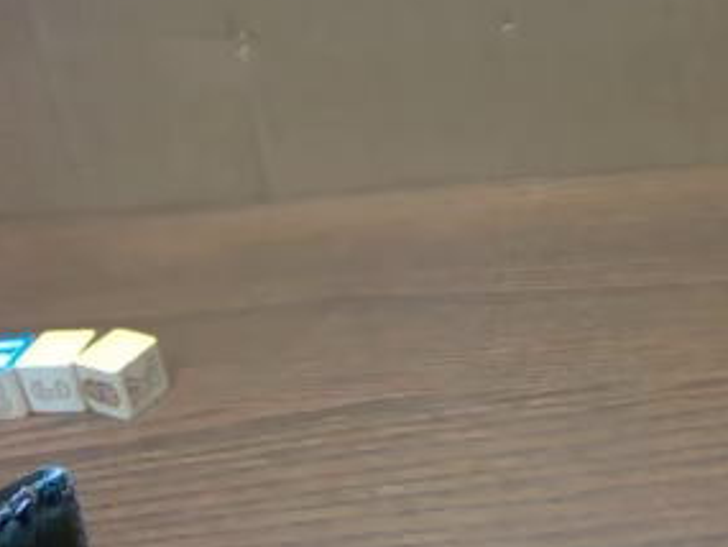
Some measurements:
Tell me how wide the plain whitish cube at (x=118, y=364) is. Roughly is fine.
4 centimeters.
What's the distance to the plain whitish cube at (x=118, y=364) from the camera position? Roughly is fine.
41 centimeters.
